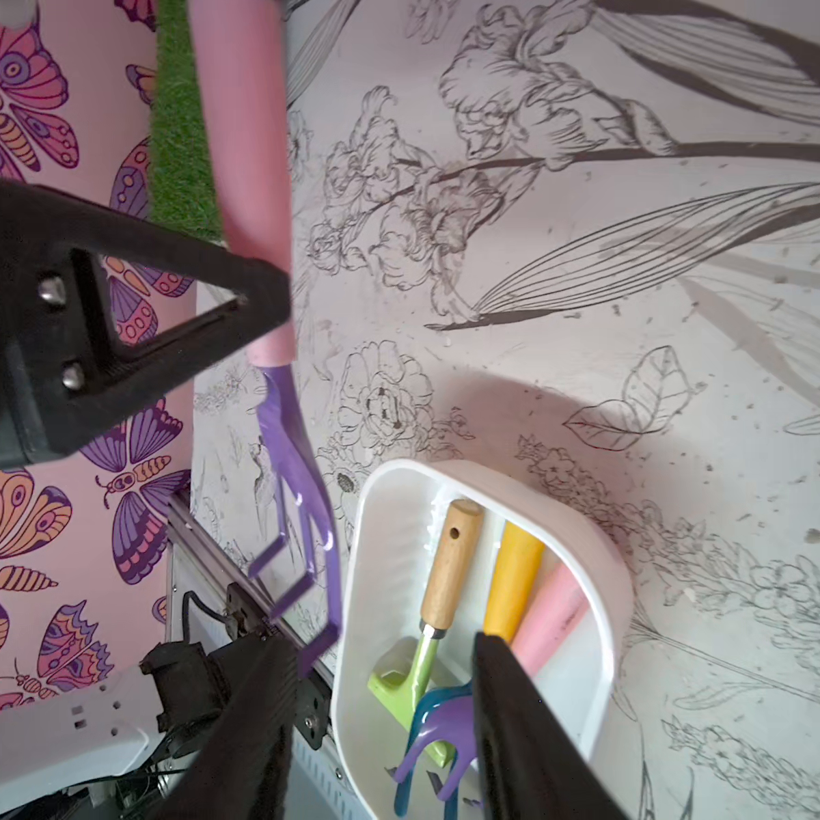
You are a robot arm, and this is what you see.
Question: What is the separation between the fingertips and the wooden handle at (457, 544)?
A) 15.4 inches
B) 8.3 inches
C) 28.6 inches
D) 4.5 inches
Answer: B

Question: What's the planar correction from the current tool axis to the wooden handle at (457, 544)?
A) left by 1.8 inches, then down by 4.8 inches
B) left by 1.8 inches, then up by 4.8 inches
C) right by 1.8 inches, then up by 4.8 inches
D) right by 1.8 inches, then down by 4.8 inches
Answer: D

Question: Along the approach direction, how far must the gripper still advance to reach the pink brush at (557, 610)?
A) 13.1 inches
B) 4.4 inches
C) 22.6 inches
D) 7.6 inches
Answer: B

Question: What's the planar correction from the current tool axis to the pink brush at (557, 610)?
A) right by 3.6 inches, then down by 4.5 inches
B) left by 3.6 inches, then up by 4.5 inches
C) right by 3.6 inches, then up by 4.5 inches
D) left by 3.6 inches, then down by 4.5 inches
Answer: A

